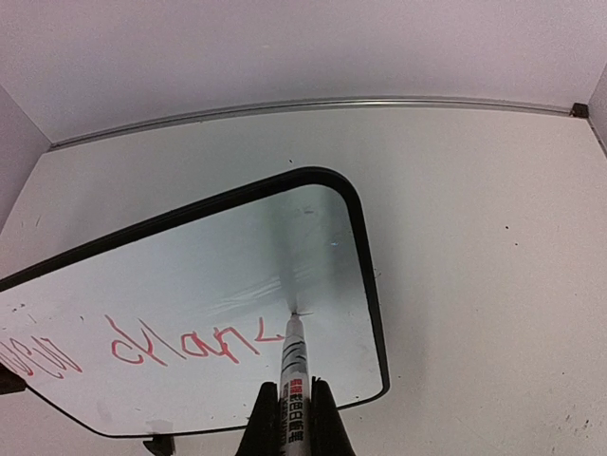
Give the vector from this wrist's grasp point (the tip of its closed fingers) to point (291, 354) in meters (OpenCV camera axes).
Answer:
(-0.004, -0.010, 0.010)

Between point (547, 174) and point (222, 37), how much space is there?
487 mm

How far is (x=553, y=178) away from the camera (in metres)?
0.328

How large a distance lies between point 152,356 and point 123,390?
6.1cm

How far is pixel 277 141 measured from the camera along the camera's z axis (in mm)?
441

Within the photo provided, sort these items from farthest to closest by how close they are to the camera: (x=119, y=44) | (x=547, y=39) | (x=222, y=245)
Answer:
(x=119, y=44) > (x=547, y=39) > (x=222, y=245)

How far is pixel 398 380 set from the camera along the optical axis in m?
0.263

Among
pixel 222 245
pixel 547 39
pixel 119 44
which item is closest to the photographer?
pixel 222 245

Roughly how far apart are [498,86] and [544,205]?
0.214 meters

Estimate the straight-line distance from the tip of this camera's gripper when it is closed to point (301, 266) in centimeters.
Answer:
6.2

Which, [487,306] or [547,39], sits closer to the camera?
[487,306]

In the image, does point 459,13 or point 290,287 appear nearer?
point 290,287

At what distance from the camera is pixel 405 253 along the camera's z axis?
32.3cm

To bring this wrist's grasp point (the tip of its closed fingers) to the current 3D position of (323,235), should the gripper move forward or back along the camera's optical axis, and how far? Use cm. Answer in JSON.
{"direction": "forward", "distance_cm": 4.2}

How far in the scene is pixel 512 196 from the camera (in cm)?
32.8

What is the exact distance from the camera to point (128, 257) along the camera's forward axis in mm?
131

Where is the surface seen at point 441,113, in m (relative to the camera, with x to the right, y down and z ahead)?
(0.206, -0.166, 0.413)

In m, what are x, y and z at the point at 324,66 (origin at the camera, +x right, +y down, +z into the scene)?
(0.042, -0.241, 0.441)

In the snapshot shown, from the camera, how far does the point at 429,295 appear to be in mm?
295

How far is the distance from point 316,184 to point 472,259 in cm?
25.6

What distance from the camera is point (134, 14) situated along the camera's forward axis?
0.374 m

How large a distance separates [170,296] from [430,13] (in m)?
0.434

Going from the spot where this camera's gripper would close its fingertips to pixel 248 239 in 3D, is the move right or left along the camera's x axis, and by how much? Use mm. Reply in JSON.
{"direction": "left", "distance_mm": 22}

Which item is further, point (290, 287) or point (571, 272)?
point (571, 272)

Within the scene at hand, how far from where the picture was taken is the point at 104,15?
0.371m

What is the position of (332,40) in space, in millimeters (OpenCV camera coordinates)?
(50, -263, 400)

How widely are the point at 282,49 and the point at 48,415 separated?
60.3cm
